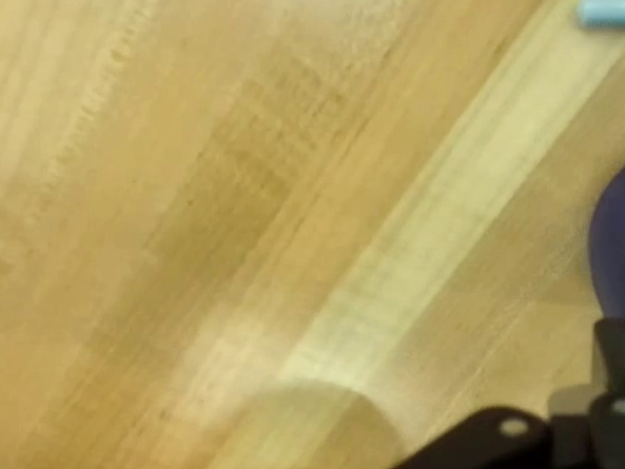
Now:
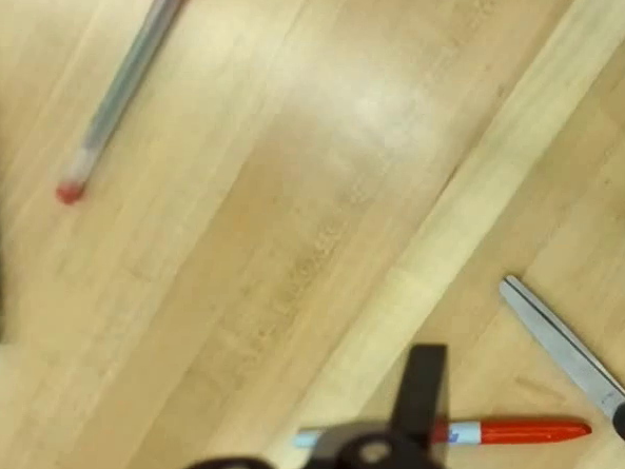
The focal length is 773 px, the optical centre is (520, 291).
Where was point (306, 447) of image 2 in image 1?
[591, 26]
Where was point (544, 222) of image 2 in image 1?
out of view
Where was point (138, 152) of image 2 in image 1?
out of view
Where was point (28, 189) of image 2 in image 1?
out of view
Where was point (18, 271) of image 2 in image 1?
out of view
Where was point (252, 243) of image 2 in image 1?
out of view
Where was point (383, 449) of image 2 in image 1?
on the gripper
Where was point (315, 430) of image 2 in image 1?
out of view
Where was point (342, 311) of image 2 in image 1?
out of view
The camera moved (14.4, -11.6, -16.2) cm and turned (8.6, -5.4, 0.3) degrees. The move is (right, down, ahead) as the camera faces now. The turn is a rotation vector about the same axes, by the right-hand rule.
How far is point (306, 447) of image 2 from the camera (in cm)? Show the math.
In image 1: (591, 26)
Lens distortion: small
Without the rotation = (591, 26) rotated by (-8.6, 5.4, -0.3) degrees = (660, 147)
Disparity in x = 660 - 306 = 354 px
Pixels from centre = 660 - 520 = 140 px
Depth = (focal length × move right - pixels from centre × move ahead) / disparity = (773 × 14.4 - 140 × (-16.2)) / 354 = (11131.2 - (-2268)) / 354 = 13399.2 / 354 = 37.9 cm
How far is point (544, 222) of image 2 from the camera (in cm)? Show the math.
In image 1: out of view, so can't triangulate
Depth ≈ 34.9 cm
